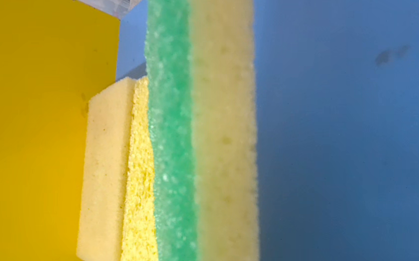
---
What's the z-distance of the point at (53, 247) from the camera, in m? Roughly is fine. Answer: 0.24 metres
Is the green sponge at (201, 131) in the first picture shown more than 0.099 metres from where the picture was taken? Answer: no
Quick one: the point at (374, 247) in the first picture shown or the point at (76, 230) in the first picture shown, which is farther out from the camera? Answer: the point at (76, 230) in the first picture shown
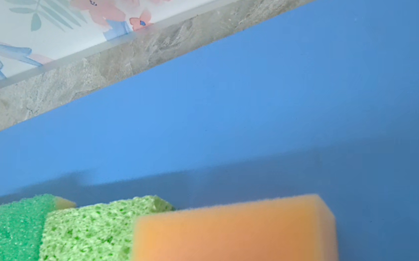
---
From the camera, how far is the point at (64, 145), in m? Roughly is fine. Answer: 0.22 metres
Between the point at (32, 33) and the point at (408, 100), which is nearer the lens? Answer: the point at (408, 100)
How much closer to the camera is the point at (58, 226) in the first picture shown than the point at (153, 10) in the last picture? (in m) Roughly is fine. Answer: 0.24 metres
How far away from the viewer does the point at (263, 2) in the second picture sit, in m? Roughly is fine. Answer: 0.39 metres
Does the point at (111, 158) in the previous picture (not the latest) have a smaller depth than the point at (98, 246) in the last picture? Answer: no
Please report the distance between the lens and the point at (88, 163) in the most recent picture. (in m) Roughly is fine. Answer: 0.20 metres
